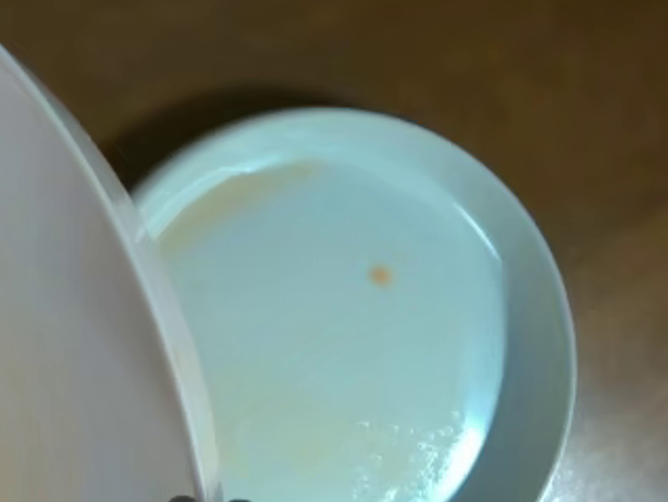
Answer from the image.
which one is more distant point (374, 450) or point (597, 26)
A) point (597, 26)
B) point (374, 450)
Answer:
A)
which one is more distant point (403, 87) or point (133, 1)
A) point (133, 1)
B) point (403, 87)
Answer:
B)
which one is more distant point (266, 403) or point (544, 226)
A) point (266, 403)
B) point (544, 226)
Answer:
B)
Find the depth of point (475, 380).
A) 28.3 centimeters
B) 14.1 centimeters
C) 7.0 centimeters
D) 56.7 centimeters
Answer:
A)
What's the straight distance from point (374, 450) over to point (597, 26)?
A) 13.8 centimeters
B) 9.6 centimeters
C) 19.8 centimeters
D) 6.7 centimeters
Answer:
C)
